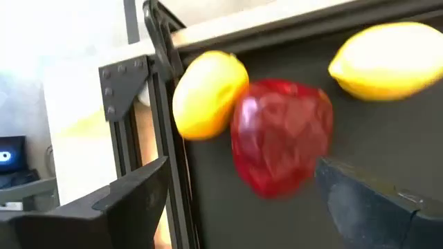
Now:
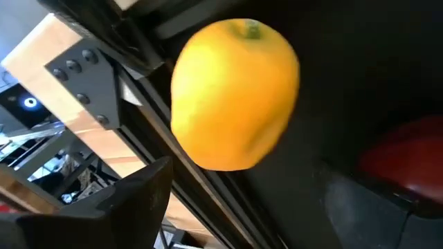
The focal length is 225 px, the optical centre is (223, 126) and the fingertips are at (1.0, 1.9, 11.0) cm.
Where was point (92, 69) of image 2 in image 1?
[134, 73]
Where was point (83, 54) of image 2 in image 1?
[134, 64]
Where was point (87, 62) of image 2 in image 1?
[134, 68]
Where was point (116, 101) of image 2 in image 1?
[133, 97]
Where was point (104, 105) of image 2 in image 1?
[121, 99]
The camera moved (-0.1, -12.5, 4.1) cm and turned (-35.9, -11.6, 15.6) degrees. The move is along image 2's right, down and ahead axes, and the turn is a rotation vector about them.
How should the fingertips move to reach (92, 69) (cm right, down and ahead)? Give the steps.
Match in image 1: (134, 73)
Lens distortion: small
Corrected for the turn = (134, 73) rotated by (35.9, 11.6, -15.6) degrees = (123, -82)
Disparity in y = -82 - 69 = -151 px
Pixels from centre = -82 - 126 = -208 px
Depth = (focal length * move down - pixels from centre * move ahead) / disparity = (225 * (-12.5) - (-208) * 4.1) / (-151) = (-2812.5 - (-852.8)) / (-151) = -1959.7 / (-151) = 13.0 cm
Right of the camera = (x - centre x) * depth / focal length = (92 - 223) * 13.0 / 225 = -7.6 cm
Down from the camera = (y - centre y) * depth / focal length = (69 - 126) * 13.0 / 225 = -3.3 cm
Offset = (right, down, depth) - fingertips = (-7.6, -3.3, 13.0) - (1.0, 1.9, 11.0) = (-8.6, -5.2, 2.0) cm
Between the fingers? no
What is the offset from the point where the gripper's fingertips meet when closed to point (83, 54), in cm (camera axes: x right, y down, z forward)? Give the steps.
Match in image 1: (134, 64)
Lens distortion: small
Corrected for the turn = (134, 64) rotated by (35.9, 11.6, -15.6) degrees = (116, -97)
Disparity in y = -97 - 54 = -151 px
Pixels from centre = -97 - 126 = -223 px
Depth = (focal length * move down - pixels from centre * move ahead) / disparity = (225 * (-12.5) - (-223) * 4.1) / (-151) = (-2812.5 - (-914.3)) / (-151) = -1898.2 / (-151) = 12.6 cm
Right of the camera: about -8.0 cm
Down from the camera: about -4.1 cm
Offset = (right, down, depth) - fingertips = (-8.0, -4.1, 12.6) - (1.0, 1.9, 11.0) = (-9.0, -6.0, 1.6) cm
Between the fingers? no
